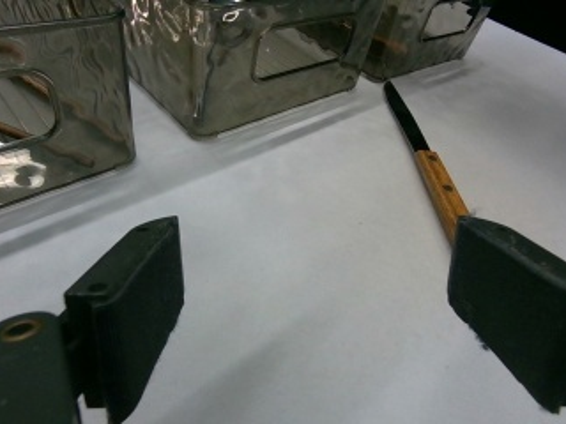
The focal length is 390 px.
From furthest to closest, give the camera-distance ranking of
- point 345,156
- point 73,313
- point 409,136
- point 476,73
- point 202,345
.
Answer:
1. point 476,73
2. point 409,136
3. point 345,156
4. point 202,345
5. point 73,313

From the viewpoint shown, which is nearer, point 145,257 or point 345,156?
point 145,257

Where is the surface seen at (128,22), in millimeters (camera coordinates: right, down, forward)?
(-91, -111, 224)

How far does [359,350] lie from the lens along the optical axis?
0.504 ft

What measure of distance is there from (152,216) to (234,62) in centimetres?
9.0

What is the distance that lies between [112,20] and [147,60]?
0.265 ft

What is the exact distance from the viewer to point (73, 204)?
17.8 centimetres

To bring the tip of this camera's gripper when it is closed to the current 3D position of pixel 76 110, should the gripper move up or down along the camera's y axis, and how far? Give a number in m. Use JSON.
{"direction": "up", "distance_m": 0.050}

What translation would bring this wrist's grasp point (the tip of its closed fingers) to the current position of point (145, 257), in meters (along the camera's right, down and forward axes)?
(-0.038, 0.001, -0.037)

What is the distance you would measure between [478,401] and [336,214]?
0.341 ft

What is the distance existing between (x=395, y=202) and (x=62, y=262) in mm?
169

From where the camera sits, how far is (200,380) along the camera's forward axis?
13.5 cm

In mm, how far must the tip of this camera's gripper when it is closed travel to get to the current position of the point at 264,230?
78

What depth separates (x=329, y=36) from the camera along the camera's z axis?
0.937 ft

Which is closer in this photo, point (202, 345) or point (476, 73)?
point (202, 345)

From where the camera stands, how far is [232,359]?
142 millimetres

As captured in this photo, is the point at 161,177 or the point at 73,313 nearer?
the point at 73,313

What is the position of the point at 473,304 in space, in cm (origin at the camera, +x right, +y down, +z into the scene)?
(4.4, 2.2, 8.8)

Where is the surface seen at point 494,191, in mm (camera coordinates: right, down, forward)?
(136, -13, 245)

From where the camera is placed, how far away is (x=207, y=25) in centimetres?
17.6

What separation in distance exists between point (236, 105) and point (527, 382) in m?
0.19

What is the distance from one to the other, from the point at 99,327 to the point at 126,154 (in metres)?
0.15

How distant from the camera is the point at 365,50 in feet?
0.90

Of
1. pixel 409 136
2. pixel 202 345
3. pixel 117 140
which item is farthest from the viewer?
pixel 409 136

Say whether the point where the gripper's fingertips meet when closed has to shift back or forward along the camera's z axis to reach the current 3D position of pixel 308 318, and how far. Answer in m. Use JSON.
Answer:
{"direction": "forward", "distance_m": 0.046}

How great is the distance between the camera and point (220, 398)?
132mm

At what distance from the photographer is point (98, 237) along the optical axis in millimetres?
169
